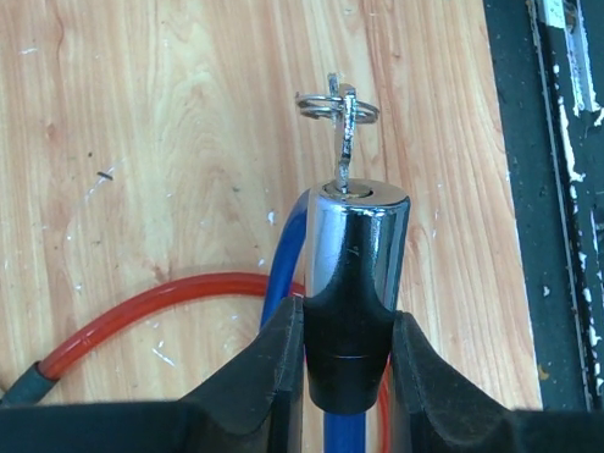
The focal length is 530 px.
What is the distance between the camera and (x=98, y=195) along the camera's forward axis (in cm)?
32.1

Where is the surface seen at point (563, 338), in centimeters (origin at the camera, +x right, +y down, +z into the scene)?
(14.8, 6.3, 28.1)

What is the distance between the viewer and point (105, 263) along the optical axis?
31.7 centimetres

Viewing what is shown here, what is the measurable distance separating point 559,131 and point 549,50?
4.7cm

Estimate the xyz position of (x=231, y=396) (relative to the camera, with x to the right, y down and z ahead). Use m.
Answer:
(-0.011, 0.027, 0.085)

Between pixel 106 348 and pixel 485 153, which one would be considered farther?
pixel 106 348

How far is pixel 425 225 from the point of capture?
0.292 meters

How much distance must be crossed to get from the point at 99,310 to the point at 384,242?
242 mm

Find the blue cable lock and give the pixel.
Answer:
[356, 236]

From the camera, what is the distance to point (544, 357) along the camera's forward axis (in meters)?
0.283

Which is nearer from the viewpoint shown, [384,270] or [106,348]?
[384,270]

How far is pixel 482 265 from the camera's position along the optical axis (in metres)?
0.286

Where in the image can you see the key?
(345, 150)

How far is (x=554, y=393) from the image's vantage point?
0.922 feet

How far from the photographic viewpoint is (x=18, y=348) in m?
0.320

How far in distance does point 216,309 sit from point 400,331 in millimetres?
201

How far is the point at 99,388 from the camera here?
1.022ft

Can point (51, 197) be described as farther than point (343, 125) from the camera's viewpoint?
Yes

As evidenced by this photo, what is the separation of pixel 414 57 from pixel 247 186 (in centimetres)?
12.1
